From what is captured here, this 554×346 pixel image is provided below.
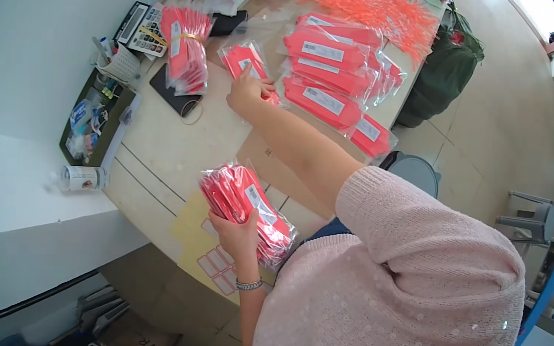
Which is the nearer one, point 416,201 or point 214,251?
point 416,201

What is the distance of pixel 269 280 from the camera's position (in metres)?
0.43

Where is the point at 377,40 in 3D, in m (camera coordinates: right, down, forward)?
(0.262, -0.340, 0.476)

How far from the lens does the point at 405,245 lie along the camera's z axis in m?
0.16

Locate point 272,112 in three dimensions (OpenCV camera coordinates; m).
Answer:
(-0.006, -0.090, 0.331)

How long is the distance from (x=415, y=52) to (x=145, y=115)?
78.5 cm

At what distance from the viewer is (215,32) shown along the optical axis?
0.49 m

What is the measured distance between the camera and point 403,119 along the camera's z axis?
3.612 ft

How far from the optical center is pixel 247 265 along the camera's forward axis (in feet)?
1.26

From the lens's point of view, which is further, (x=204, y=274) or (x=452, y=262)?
(x=204, y=274)

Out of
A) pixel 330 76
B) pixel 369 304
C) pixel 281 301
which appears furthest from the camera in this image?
pixel 330 76

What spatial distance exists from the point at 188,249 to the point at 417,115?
117.7cm

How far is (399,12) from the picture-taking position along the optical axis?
1.627 feet

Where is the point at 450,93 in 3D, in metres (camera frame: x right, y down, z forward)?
(0.775, -0.337, 0.749)

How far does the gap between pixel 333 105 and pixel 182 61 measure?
35.2 cm

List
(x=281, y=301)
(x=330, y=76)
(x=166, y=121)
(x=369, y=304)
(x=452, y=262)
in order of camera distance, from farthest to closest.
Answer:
1. (x=166, y=121)
2. (x=330, y=76)
3. (x=281, y=301)
4. (x=369, y=304)
5. (x=452, y=262)

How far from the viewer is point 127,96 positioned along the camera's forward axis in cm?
50.3

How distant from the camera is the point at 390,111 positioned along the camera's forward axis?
49.6 cm

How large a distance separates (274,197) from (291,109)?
208 mm

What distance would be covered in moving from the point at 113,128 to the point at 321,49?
60.1 cm

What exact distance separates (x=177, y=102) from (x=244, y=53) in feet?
0.69

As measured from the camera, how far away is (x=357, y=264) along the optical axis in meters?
0.23

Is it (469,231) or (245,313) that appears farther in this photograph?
(245,313)
